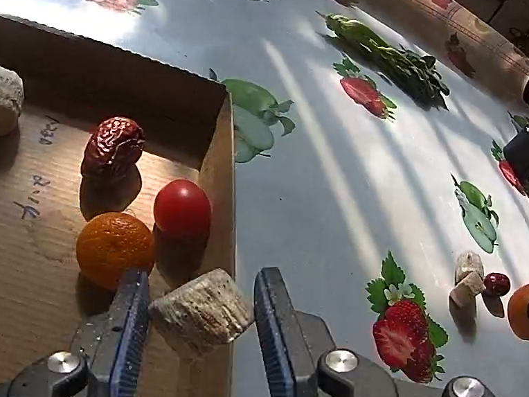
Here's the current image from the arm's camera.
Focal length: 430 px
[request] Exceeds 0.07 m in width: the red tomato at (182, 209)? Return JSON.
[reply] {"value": false}
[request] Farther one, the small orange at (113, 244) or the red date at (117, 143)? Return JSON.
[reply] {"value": "red date"}
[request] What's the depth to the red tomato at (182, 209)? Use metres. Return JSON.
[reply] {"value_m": 0.215}
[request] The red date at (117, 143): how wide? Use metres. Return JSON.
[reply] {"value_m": 0.030}
